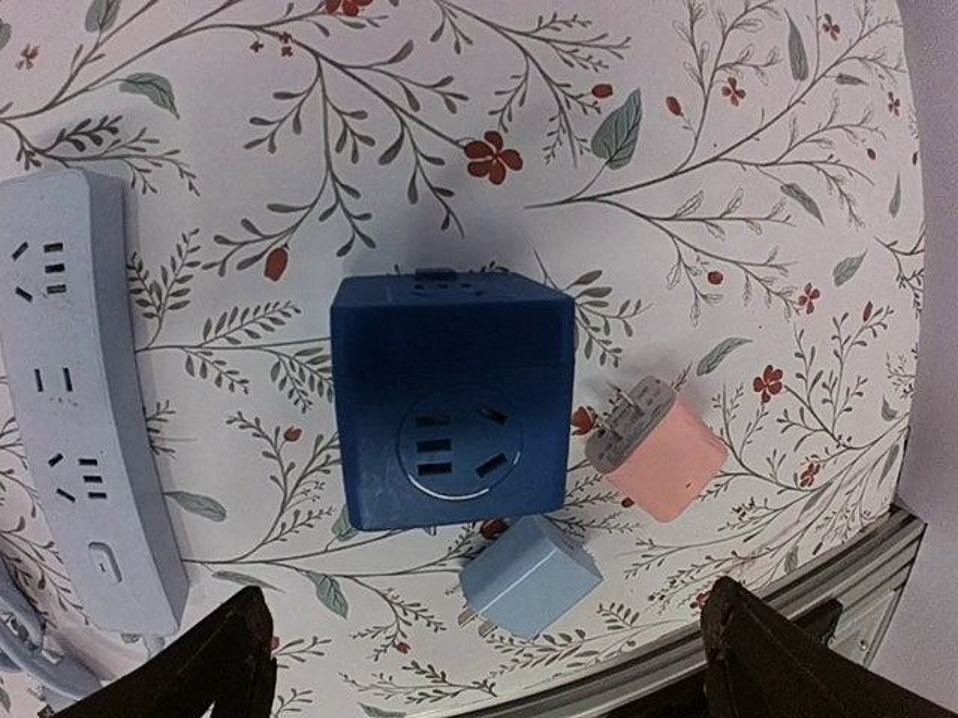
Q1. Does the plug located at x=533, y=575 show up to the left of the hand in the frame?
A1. no

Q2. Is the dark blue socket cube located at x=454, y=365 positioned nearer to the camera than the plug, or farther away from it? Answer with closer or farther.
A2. closer

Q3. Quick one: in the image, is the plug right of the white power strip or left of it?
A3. right

